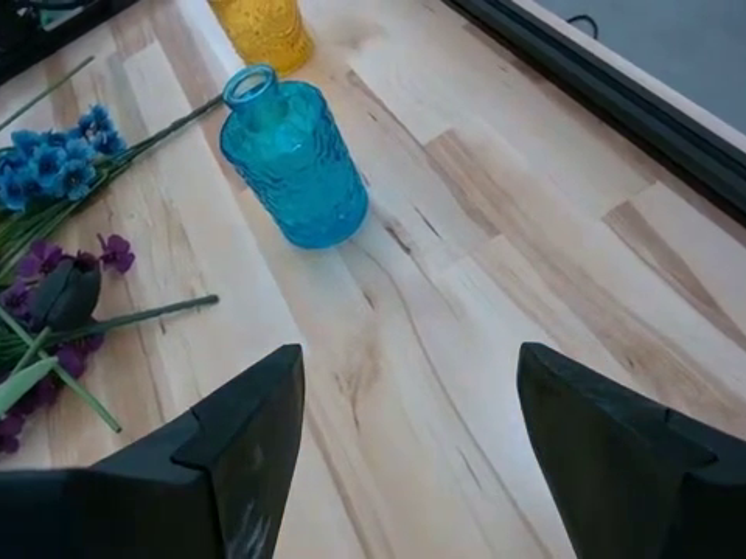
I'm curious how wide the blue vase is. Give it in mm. 61mm or so.
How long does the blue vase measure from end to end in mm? Somewhere around 117mm.
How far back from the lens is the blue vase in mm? 272mm.
